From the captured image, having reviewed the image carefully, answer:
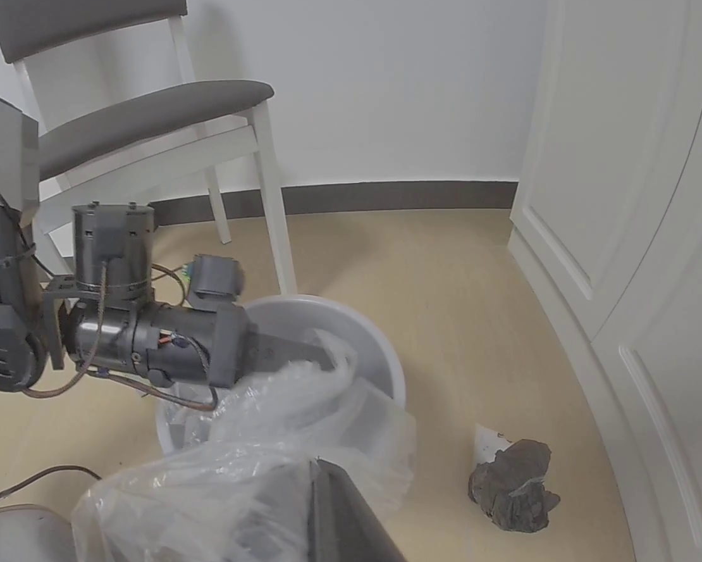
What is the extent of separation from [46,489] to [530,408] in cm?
84.4

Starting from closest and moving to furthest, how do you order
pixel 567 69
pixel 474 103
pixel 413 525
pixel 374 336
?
1. pixel 374 336
2. pixel 413 525
3. pixel 567 69
4. pixel 474 103

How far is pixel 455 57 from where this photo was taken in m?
0.723

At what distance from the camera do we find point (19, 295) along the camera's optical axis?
14.4 centimetres

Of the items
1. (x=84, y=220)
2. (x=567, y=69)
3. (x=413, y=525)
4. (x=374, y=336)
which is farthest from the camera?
(x=567, y=69)

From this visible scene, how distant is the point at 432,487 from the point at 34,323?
49.4 centimetres

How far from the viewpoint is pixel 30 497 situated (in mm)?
326

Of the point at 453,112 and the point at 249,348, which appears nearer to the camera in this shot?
the point at 249,348

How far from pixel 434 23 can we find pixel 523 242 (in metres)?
0.565

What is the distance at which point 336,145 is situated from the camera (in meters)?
0.867

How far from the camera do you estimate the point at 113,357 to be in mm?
182

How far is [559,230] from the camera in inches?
23.06

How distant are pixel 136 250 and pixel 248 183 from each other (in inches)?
31.90

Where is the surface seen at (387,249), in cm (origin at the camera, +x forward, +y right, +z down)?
(84.3, 9.4, -8.0)

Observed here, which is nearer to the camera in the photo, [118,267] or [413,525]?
[118,267]

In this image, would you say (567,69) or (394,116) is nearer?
(567,69)

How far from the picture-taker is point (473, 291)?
72.2 cm

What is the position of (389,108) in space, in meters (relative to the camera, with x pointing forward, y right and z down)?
(0.809, 0.109, -0.449)

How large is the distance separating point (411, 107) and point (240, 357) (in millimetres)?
829

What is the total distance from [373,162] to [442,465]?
76.3 centimetres

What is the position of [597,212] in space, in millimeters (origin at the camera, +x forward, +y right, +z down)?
(470, 405, -111)

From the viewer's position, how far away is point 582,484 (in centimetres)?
39.6

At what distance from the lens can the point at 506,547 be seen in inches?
13.49
